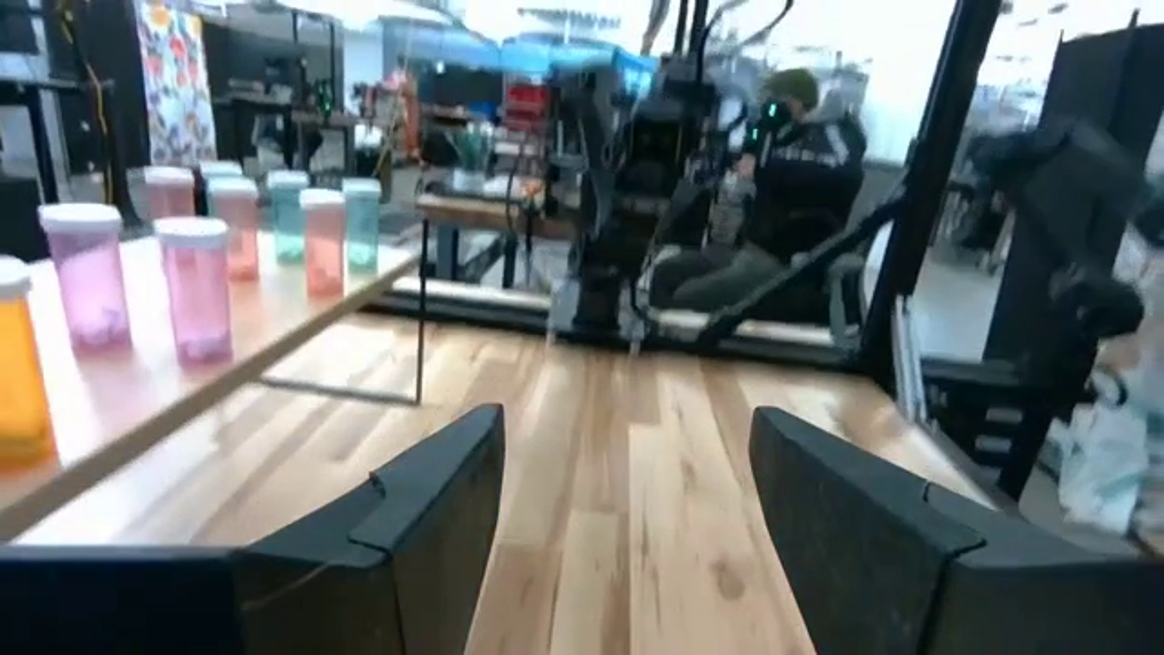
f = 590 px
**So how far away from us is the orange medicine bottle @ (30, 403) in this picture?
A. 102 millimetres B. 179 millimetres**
B.

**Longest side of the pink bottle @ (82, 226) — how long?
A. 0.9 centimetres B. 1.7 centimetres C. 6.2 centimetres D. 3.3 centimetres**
C.

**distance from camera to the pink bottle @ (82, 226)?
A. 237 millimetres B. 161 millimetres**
A.

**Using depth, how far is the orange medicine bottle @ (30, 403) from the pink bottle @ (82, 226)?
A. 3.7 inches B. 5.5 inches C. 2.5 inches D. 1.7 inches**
A.

